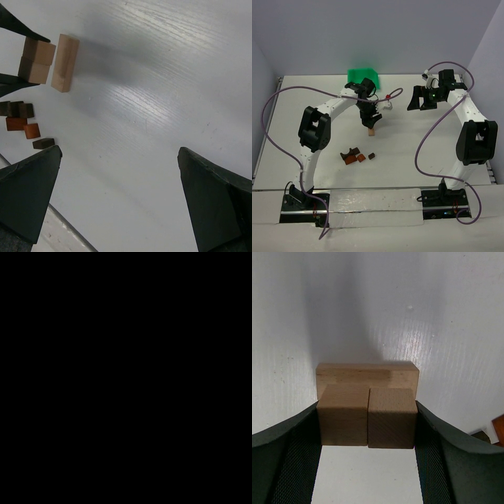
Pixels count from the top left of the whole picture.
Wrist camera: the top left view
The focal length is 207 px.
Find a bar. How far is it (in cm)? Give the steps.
Pixel: (66, 62)
Opposite edges: (60, 91), (70, 36)
Span in the image = sqrt((70 - 60)^2 + (91 - 36)^2) = 56 px
True span ≈ 9.0 cm
Depth = focal length * true span / span in the image = 207 * 9.0 / 56 = 33.3 cm
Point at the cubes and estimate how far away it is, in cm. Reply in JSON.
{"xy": [37, 60], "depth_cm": 28.0}
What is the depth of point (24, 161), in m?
0.110
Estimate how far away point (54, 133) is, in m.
0.403
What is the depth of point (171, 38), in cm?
25.1
